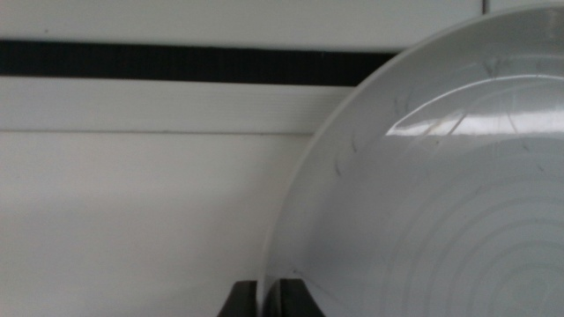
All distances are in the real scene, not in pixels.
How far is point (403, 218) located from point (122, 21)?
0.11 m

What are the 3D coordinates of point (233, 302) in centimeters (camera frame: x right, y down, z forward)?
(-1.1, 3.1, 8.8)

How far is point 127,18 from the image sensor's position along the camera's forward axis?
121 mm

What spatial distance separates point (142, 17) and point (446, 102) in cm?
10.0

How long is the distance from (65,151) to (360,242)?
0.10 metres

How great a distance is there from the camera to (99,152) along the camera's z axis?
0.403 ft

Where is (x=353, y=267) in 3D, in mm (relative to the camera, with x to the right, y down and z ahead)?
(22, 35, 132)

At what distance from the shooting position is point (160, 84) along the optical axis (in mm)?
122

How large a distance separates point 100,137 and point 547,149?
0.15 meters

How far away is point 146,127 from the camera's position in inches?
4.81

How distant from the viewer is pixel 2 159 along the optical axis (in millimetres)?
122

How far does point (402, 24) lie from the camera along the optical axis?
0.12m

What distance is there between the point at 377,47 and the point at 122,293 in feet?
0.37

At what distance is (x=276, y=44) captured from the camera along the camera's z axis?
12.3 cm

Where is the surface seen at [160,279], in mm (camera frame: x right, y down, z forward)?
(-40, 38, 127)

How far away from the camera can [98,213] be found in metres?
0.12

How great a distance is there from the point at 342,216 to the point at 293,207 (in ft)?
0.06

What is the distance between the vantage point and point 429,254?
0.14 meters
